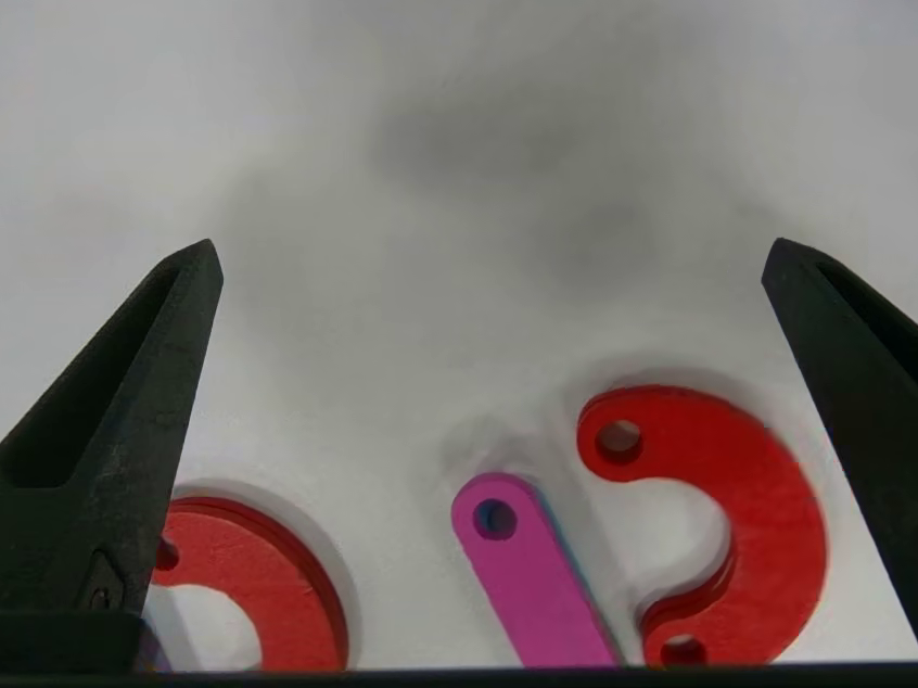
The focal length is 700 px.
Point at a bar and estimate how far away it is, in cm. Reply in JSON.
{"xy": [527, 570], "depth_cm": 15.2}
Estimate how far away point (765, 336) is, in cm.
14.6
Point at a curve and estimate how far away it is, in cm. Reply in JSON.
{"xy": [775, 530], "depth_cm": 14.4}
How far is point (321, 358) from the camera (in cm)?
16.5
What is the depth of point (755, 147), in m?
0.141
